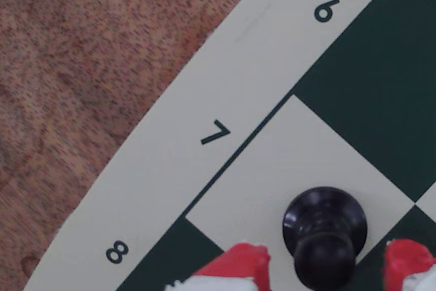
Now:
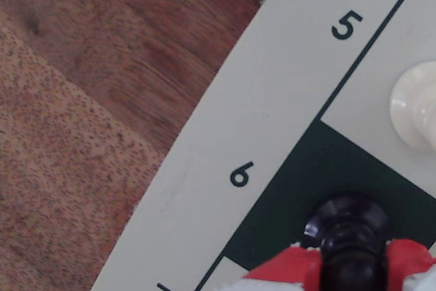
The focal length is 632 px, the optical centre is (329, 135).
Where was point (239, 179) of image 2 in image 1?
[323, 14]
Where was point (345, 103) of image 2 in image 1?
out of view
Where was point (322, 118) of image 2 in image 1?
out of view
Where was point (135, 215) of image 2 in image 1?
[207, 42]
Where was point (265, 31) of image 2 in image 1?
out of view
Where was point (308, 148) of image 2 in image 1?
out of view
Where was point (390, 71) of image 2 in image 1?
out of view
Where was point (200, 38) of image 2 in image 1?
out of view
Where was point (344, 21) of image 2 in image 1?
out of view
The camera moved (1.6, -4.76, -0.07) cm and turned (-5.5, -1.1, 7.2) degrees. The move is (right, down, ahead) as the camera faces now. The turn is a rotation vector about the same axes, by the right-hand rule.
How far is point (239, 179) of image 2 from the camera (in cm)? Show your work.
Same point in image 1: (323, 14)
Lens distortion: small
With the camera's turn undone = (323, 14) rotated by (5.5, 1.1, -7.2) degrees = (316, -49)
Parallax in y = -49 − 179 = -228 px
Pixels from centre = -49 − 135 = -184 px
Depth = (focal length × move down − pixels from centre × move ahead) ÷ parallax = (632 × (-4.76) − (-184) × (-0.07)) ÷ (-228) = (-3008.32 − 12.88) ÷ (-228) = -3021.2 ÷ (-228) = 13.3 cm
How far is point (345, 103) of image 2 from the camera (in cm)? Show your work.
Same point in image 1: out of view, so can't triangulate
Depth ≈ 12.8 cm
